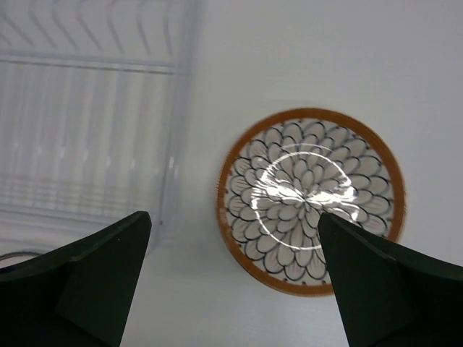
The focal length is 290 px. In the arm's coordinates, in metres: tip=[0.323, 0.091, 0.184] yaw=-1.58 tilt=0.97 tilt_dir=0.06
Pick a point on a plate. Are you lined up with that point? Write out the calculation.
Plate: at (304, 163)
Going straight down, the gripper lands at: (249, 213)
Gap right in the picture: about 0.066 m
Gap up in the picture: about 0.059 m
Picture right, in the arm's axes = (cos(yaw), sin(yaw)) = (cos(-1.58), sin(-1.58)) = (-0.009, -1.000)
Picture up, in the arm's axes = (-sin(yaw), cos(yaw)) = (1.000, -0.009)
Move = gap right * picture right + gap up * picture up = 0.066 * (-0.009, -1.000) + 0.059 * (1.000, -0.009) = (0.058, -0.067) m
Goal = tip + move = (0.323, 0.091) + (0.058, -0.067) = (0.381, 0.024) m
Length of the move = sqrt(0.058^2 + (-0.067)^2) = 0.089 m
Lined up (within 0.02 m)? 0.089 >= 0.02, so no
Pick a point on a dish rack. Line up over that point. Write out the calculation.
Dish rack: at (94, 70)
Going straight down, the gripper lands at: (249, 213)
Gap right in the picture: about -0.202 m
Gap up in the picture: about 0.188 m
Picture right, in the arm's axes = (cos(yaw), sin(yaw)) = (cos(-1.58), sin(-1.58)) = (-0.009, -1.000)
Picture up, in the arm's axes = (-sin(yaw), cos(yaw)) = (1.000, -0.009)
Move = gap right * picture right + gap up * picture up = -0.202 * (-0.009, -1.000) + 0.188 * (1.000, -0.009) = (0.190, 0.200) m
Goal = tip + move = (0.323, 0.091) + (0.190, 0.200) = (0.513, 0.291) m
Length of the move = sqrt(0.190^2 + 0.200^2) = 0.276 m
Already lined up (within 0.02 m)? 0.276 >= 0.02, so no
